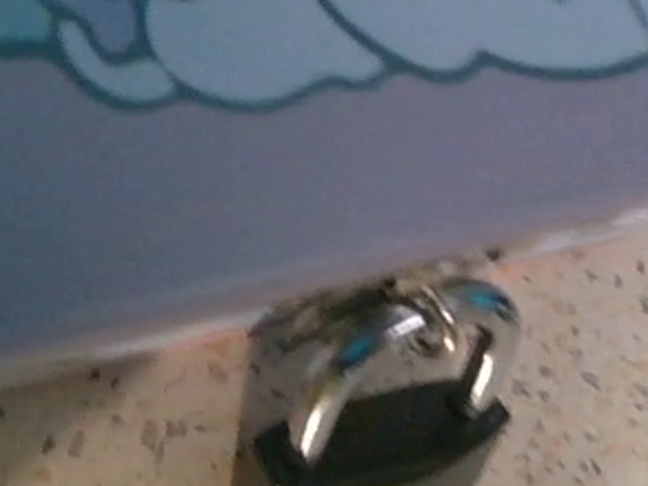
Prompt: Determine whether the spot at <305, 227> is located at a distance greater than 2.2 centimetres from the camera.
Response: yes

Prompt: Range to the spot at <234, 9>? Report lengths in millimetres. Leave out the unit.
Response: 47

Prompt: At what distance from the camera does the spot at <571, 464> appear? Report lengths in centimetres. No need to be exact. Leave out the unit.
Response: 14

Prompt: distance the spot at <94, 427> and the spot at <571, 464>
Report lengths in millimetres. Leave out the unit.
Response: 76

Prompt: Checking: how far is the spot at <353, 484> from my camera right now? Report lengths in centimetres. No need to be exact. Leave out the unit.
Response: 9

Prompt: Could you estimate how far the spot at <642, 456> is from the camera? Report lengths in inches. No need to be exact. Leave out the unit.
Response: 6

